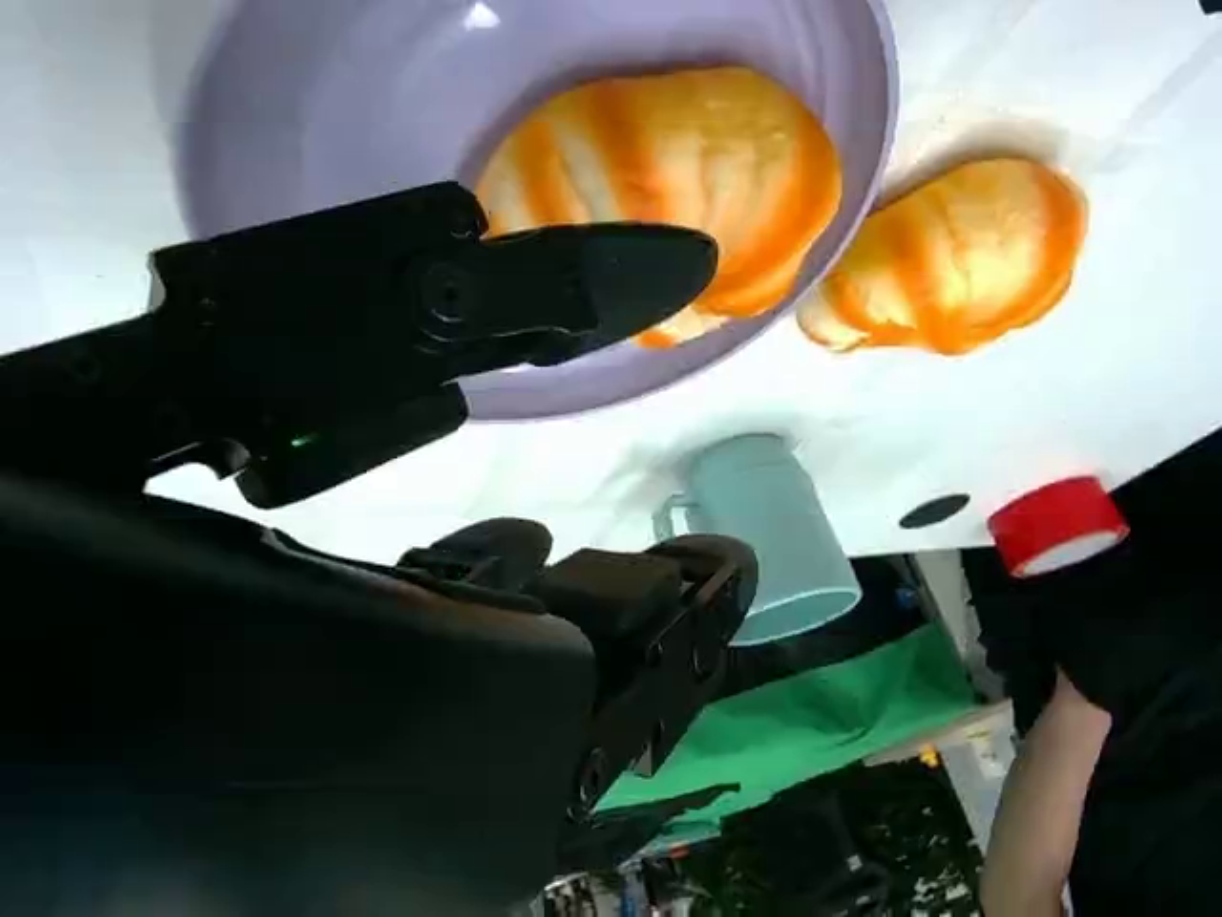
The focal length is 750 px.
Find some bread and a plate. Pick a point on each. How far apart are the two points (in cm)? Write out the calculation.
Bread: at (715, 151), depth ≈ 18.6 cm
Plate: at (325, 104), depth ≈ 18.7 cm
Difference in the image plane ≈ 9.9 cm
Depth difference = 18.7 − 18.6 = 0.1 cm
Total distance = √(difference in the image plane² + depth difference²) = √(9.9² + 0.1²) = 9.9 cm
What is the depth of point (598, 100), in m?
0.188
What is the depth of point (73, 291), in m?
0.222
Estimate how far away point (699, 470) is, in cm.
40.4
